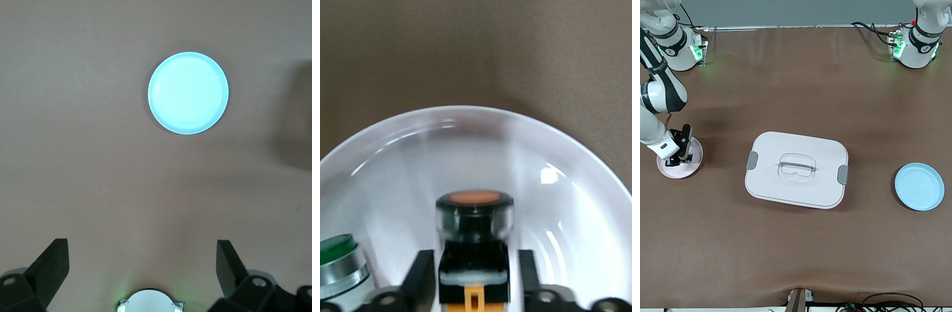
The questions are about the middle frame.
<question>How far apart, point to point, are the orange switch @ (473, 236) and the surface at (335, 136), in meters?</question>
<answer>0.086 meters.</answer>
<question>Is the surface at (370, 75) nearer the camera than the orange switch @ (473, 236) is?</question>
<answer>No.</answer>
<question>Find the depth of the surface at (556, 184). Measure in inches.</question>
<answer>6.5 inches.</answer>
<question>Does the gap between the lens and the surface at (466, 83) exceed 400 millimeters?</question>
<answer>No.</answer>
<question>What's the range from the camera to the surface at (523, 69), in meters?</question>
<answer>0.168 meters.</answer>
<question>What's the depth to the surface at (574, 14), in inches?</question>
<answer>6.4 inches.</answer>
